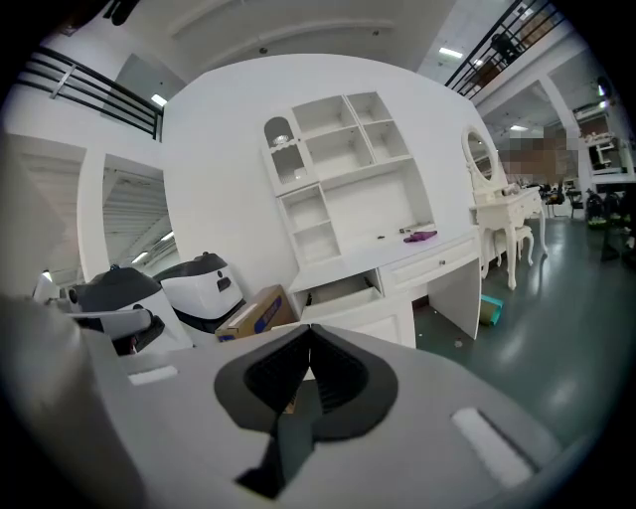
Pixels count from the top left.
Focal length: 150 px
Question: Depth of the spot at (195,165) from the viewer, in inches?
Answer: 44.5 in

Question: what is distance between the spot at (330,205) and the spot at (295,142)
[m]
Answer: 0.510 m

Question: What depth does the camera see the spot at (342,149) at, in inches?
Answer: 41.7 in

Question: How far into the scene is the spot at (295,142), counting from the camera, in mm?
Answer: 842 mm

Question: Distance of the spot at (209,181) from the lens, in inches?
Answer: 44.9 in

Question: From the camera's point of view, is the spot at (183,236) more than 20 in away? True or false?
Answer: true

